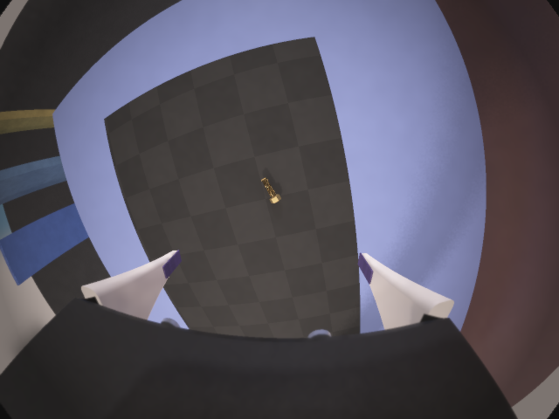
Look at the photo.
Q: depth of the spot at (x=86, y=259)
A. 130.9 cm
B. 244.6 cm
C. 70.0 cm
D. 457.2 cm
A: A.
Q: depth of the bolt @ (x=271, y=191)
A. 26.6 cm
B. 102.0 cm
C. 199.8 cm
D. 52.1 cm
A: A.
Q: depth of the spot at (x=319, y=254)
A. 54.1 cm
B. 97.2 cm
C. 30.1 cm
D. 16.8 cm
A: C.
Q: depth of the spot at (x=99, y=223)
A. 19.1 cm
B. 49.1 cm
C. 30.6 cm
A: C.
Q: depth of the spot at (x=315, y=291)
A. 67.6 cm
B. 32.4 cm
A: B.
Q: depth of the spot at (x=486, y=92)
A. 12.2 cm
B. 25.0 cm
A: B.
